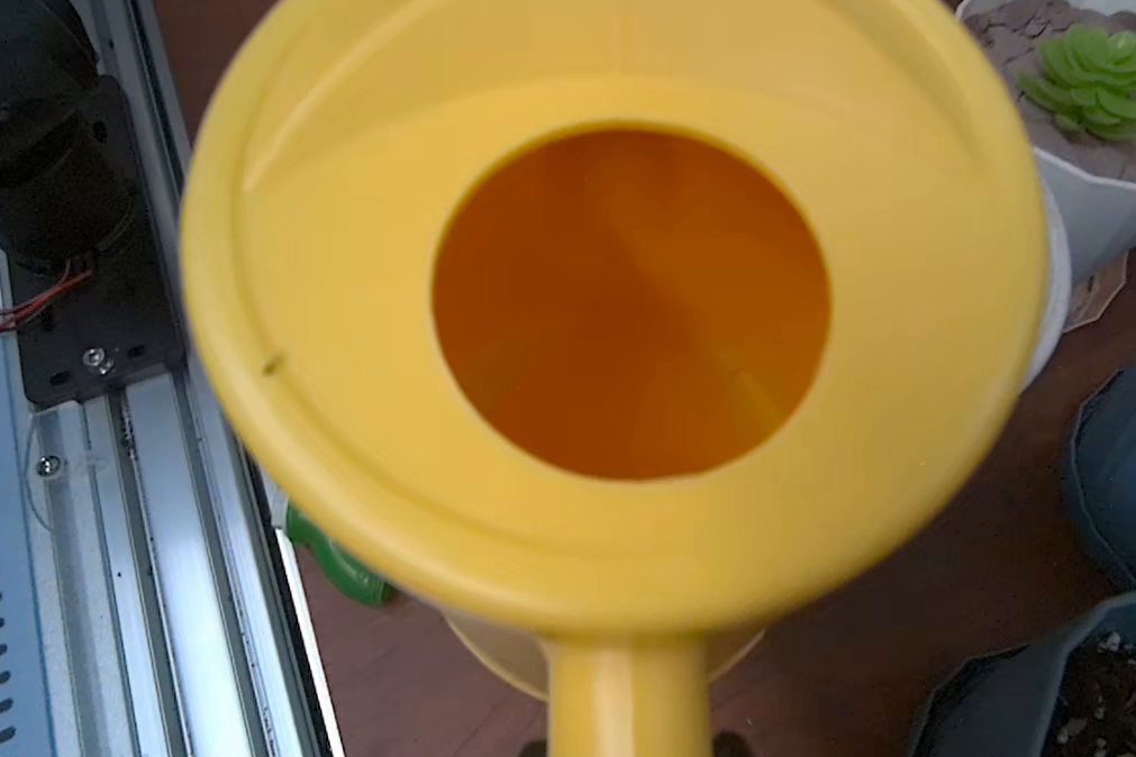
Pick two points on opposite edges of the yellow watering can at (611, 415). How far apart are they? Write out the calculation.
True size ≈ 7.3 cm
Endpoints: (185, 206), (889, 551)
Size in the image = √((889 - 185)² + (551 - 206)²) = 784 px
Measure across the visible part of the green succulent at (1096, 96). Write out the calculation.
True size ≈ 4.4 cm
Endpoints: (1090, 135), (1106, 34)
Size in the image = √((1106 - 1090)² + (135 - 34)²) = 102 px
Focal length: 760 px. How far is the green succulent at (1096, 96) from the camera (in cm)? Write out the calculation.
Depth = focal length · true size / size in the image = 760 · 4.4 / 102 = 32.8 cm
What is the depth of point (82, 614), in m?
0.330
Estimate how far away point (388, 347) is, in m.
0.070
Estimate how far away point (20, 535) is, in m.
0.343
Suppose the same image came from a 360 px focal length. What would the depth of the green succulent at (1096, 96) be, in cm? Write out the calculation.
Depth = focal length · true size / size in the image = 360 · 4.4 / 102 = 15.5 cm
